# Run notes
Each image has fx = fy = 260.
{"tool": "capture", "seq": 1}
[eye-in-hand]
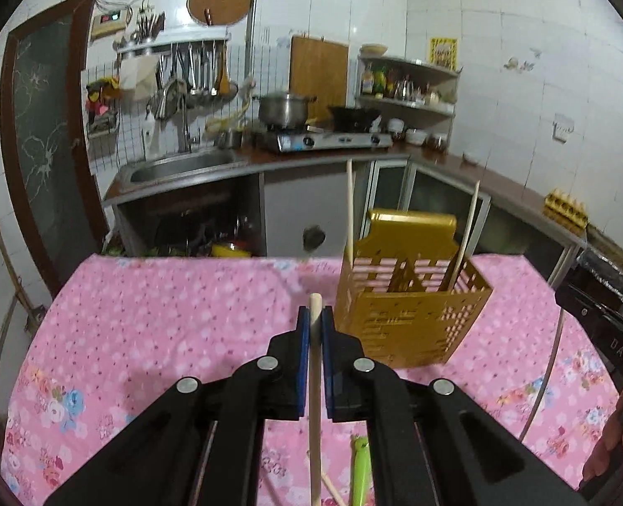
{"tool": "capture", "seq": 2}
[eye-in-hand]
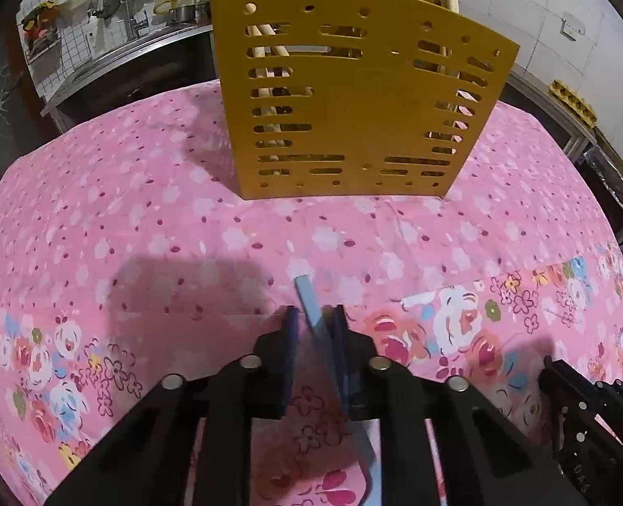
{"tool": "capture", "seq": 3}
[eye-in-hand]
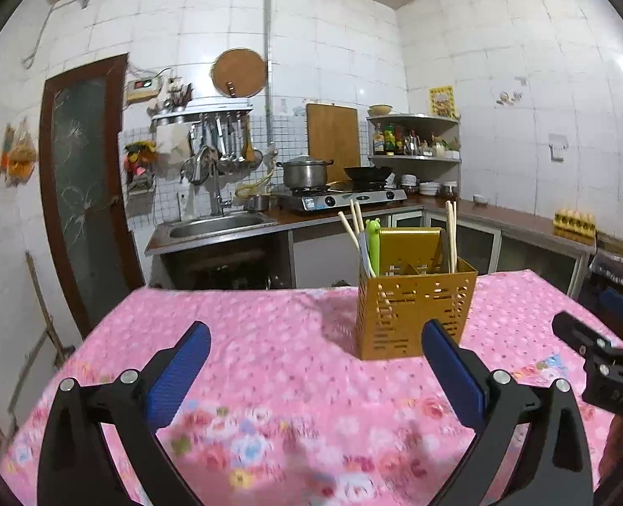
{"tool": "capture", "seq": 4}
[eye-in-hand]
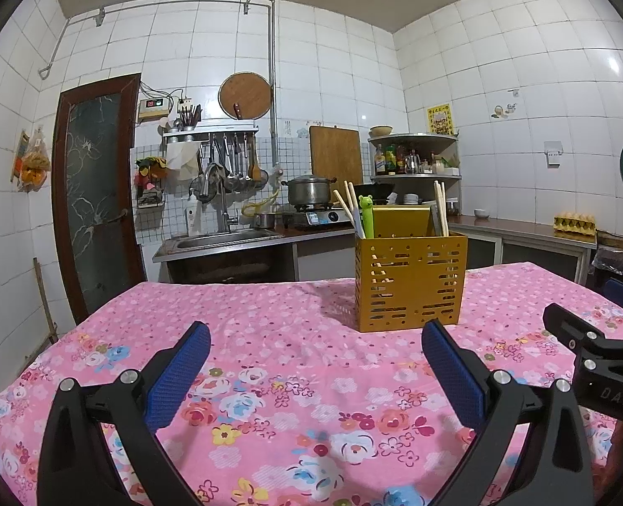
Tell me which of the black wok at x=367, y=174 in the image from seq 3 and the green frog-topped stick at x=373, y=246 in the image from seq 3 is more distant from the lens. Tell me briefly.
The black wok is farther.
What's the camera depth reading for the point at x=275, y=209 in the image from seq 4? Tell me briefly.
That's 165.1 cm.
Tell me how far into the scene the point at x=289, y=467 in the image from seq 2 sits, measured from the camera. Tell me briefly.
It's 8.9 cm away.
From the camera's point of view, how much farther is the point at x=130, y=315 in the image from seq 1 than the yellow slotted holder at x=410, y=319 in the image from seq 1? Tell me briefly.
My estimate is 7.9 cm.
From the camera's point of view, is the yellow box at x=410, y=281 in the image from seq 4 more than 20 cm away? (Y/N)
Y
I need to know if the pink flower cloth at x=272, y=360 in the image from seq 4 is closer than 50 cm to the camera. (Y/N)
Y
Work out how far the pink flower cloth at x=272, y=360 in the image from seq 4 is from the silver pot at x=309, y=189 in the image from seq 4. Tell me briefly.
That's roughly 119.7 cm.
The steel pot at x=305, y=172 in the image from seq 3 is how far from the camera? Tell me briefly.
Close to 130.9 cm.
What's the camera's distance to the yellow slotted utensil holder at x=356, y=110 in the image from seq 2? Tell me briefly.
I'd estimate 11.3 cm.
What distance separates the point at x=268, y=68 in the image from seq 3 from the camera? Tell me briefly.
133.7 cm.
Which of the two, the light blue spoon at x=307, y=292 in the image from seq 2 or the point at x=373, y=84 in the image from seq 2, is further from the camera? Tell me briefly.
It would be the light blue spoon at x=307, y=292 in the image from seq 2.
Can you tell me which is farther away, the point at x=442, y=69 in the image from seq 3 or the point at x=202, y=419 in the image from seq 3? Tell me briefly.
The point at x=442, y=69 in the image from seq 3 is the farther one.
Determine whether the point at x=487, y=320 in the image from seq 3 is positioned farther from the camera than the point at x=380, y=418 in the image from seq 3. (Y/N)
Y
